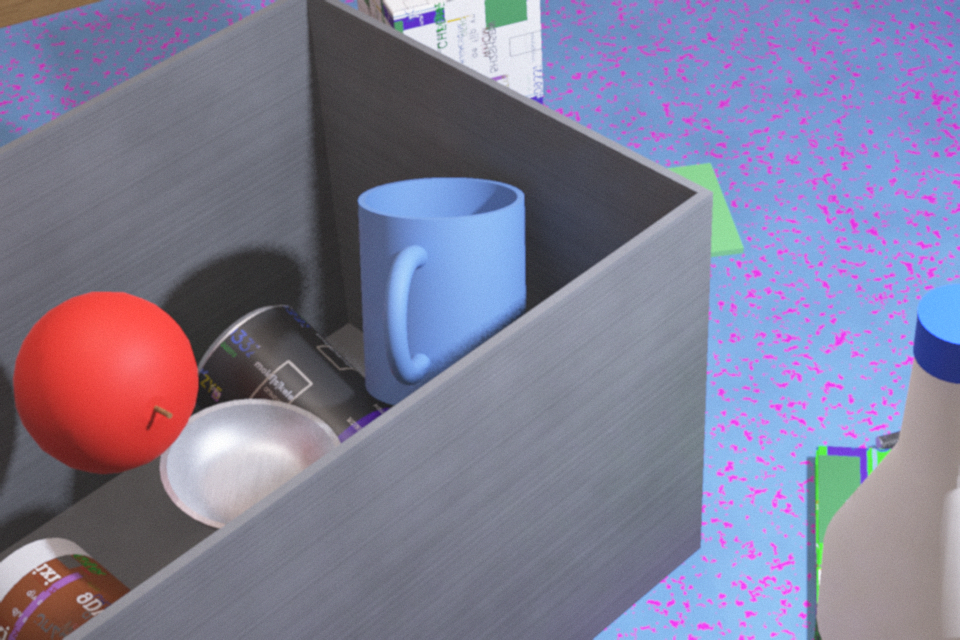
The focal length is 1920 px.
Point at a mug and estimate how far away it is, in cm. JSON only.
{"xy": [436, 276], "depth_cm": 84.4}
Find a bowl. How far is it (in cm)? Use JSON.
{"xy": [240, 457], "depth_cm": 87.0}
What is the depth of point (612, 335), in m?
0.801
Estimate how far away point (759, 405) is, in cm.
102.7
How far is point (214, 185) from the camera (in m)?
0.963
